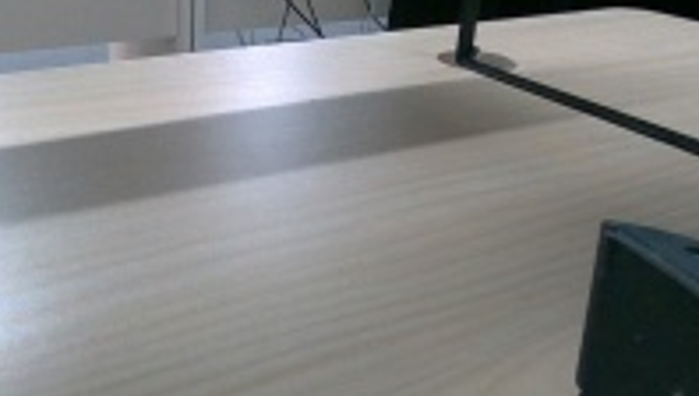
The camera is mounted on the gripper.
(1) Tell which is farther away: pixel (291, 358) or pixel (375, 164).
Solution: Pixel (375, 164).
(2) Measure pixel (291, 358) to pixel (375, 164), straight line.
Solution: Roughly 12.7 cm.
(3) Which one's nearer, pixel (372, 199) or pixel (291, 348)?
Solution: Pixel (291, 348).
